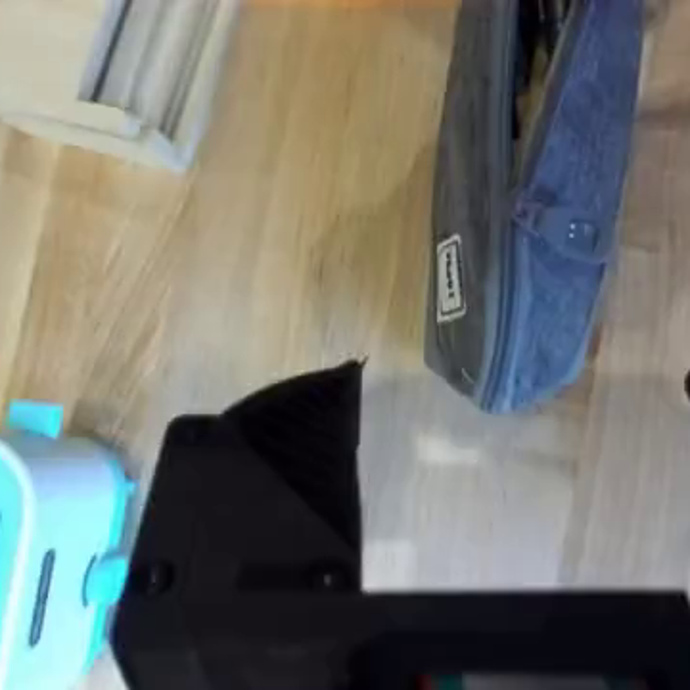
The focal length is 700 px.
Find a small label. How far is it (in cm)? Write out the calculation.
Pixel: (449, 282)
Edge pixels: (450, 236), (450, 321)
Size in pixels = 321 - 236 = 85 px
Physical size ≈ 3.8 cm
Depth = focal length × physical size / size in pixels = 700 × 3.8 / 85 = 31.3 cm
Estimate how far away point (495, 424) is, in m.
0.348
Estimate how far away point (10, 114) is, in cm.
38.5
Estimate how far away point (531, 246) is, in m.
0.267
